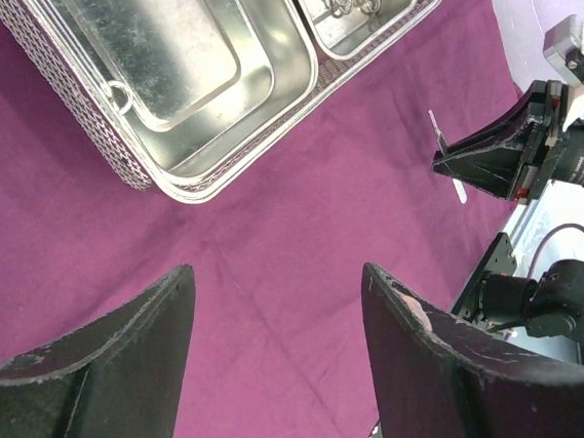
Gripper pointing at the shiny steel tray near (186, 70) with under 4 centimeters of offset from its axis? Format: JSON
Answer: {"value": false}
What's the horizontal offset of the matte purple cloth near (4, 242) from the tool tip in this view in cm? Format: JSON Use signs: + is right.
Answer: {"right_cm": -15.5}
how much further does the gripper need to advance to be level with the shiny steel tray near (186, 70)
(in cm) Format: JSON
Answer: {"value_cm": 19.9}
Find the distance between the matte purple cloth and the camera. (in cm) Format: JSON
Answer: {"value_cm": 25.0}
